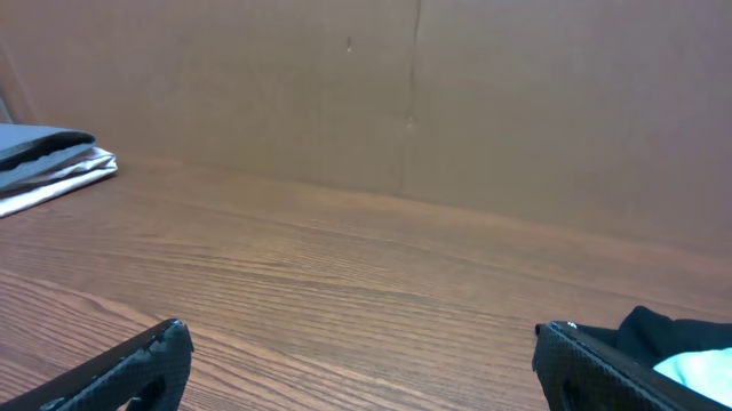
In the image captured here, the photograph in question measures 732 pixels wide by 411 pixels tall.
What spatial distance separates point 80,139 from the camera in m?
0.601

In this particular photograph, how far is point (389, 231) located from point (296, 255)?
141 mm

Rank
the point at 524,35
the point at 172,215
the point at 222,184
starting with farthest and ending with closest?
the point at 222,184
the point at 172,215
the point at 524,35

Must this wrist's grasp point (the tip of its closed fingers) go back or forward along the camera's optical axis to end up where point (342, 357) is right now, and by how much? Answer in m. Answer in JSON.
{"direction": "forward", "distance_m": 0.227}

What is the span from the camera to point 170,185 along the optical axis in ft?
2.056

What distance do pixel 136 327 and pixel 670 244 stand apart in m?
0.700

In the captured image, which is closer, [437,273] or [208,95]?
[437,273]

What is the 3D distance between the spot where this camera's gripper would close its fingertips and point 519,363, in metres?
0.293

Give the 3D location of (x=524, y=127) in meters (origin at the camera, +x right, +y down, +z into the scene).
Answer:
(0.236, -0.112, 0.539)

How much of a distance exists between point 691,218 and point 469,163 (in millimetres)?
320

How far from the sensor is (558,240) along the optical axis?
0.539m

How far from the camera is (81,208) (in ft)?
1.756

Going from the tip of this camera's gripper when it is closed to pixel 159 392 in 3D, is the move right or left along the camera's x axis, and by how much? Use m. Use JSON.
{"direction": "left", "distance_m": 0.045}

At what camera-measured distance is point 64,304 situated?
1.176 ft

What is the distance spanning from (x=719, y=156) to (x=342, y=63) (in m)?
0.532

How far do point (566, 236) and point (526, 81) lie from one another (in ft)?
0.769

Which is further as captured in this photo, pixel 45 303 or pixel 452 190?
pixel 452 190

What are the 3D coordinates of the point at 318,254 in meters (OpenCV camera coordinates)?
(-0.056, 0.063, 0.468)

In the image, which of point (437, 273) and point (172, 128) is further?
point (172, 128)

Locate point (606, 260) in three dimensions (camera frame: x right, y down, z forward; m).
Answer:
(0.328, 0.077, 0.495)

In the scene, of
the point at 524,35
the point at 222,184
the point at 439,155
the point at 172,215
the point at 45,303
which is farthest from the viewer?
the point at 222,184

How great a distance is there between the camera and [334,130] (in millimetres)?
627

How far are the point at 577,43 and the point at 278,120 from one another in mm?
460

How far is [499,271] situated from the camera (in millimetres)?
459

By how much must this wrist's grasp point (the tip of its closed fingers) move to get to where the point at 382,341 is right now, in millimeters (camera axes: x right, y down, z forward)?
(18, 93, 247)

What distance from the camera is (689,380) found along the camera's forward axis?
28.8cm

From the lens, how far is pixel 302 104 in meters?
0.620
